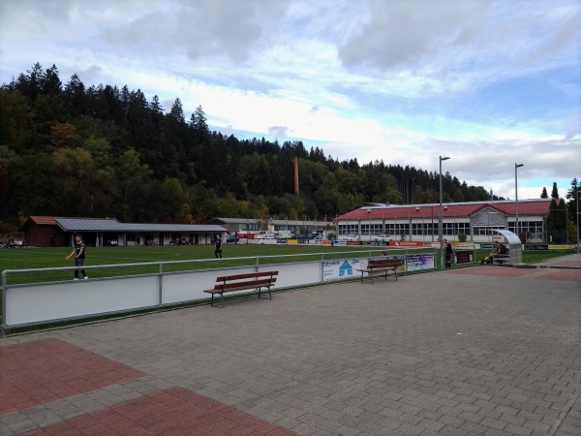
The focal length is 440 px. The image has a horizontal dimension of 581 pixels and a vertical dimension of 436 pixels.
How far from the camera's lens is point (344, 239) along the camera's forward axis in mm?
78625

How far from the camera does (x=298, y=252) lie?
1686 inches

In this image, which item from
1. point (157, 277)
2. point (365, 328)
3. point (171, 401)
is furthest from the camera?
point (157, 277)

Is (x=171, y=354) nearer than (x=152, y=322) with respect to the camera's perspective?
Yes

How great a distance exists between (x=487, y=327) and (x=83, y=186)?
270 ft

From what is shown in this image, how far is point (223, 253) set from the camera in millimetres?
41219

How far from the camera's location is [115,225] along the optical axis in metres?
68.6

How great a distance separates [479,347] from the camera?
7383 mm

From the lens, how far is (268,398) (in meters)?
5.06

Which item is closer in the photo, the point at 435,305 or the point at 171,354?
the point at 171,354

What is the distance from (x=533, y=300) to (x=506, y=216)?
215 feet

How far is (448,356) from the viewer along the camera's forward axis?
684cm

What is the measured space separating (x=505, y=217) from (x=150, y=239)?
59387 millimetres

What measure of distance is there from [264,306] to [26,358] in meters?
5.79

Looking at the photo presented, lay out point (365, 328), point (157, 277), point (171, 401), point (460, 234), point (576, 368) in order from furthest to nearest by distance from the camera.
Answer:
point (460, 234) > point (157, 277) > point (365, 328) > point (576, 368) > point (171, 401)

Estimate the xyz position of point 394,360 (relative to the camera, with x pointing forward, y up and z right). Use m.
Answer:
(6.57, -2.15, 1.57)

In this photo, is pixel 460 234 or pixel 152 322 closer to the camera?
pixel 152 322

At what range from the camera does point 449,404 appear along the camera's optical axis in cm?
489

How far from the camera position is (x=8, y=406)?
15.6 ft

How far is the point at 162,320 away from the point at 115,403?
4626 millimetres

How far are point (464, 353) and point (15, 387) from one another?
21.0 ft

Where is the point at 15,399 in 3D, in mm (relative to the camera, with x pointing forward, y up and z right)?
(4953, -2062, -3128)

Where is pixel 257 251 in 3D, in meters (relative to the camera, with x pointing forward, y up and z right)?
(47.16, -3.61, -3.61)
